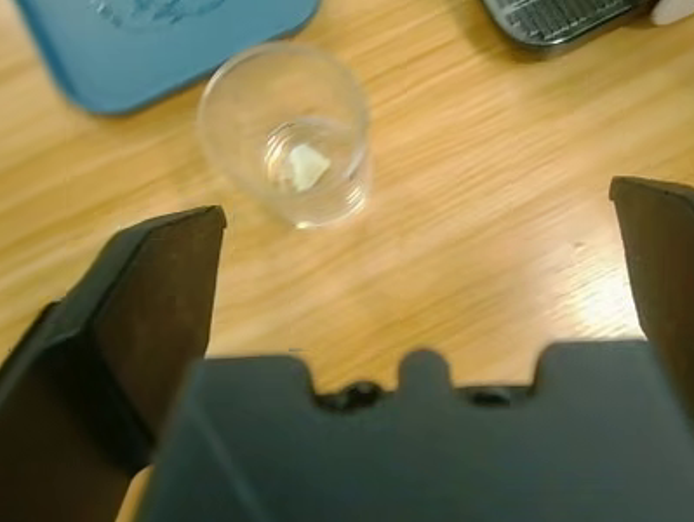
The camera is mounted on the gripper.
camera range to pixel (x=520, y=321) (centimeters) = 28.6
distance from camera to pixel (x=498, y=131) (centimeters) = 30.2
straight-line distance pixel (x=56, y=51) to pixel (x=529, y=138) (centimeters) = 28.9
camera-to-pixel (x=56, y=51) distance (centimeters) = 32.8
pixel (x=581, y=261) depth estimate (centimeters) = 28.7
